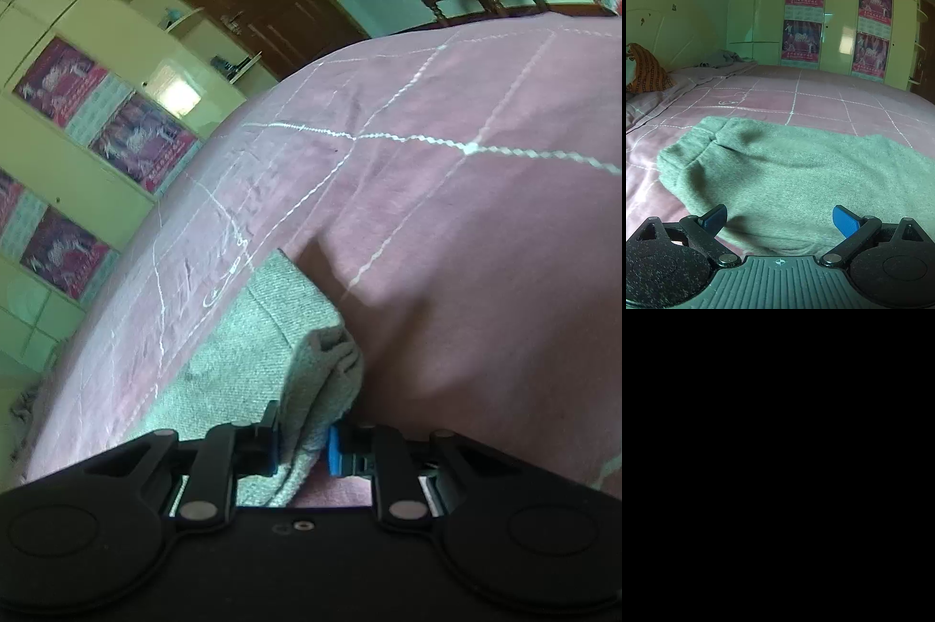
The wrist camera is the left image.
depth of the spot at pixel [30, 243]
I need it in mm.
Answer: 1667
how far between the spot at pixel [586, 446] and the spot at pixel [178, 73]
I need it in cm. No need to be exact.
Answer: 230
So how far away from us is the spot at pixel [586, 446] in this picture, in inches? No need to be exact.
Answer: 3
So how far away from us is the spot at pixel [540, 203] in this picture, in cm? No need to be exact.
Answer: 14
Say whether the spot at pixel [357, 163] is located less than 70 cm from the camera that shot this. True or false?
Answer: true
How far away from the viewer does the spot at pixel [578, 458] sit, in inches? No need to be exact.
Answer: 3
